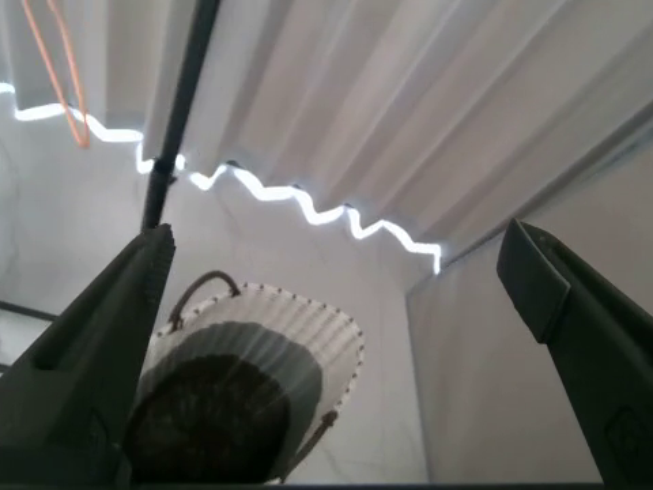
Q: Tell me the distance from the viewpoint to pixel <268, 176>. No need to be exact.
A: Roughly 1.5 m.
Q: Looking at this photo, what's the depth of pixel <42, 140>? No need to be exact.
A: Roughly 1.3 m.
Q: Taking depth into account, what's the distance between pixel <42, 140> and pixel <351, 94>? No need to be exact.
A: Roughly 0.9 m.
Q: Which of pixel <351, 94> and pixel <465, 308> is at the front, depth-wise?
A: Pixel <351, 94>.
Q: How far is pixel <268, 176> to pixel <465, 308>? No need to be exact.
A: Roughly 0.8 m.
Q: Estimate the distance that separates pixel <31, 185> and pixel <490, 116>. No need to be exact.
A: Roughly 1.3 m.
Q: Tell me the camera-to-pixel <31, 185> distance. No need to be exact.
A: Roughly 1.2 m.
